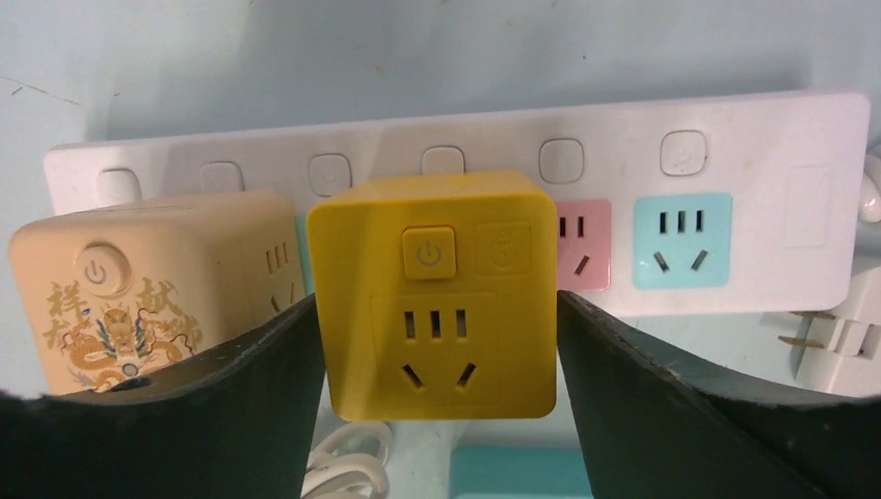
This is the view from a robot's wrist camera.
Closer to the gripper's fingertips: the yellow plug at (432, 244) or the white power strip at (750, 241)?
(a) the white power strip
(b) the yellow plug

b

When the white power strip is moved to the beige cube adapter, does it go right or left in the photo?
(a) left
(b) right

a

